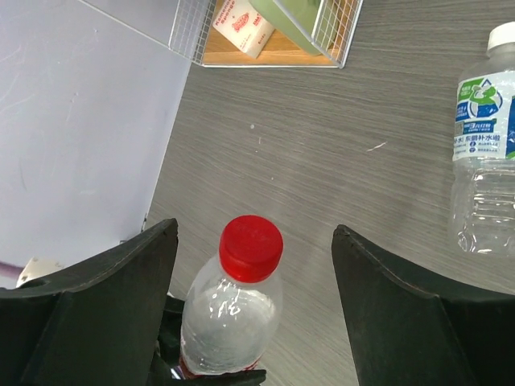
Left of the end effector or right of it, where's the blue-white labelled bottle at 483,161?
right
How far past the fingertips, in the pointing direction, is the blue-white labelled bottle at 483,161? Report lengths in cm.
10 centimeters
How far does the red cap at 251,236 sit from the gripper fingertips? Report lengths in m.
0.01 meters
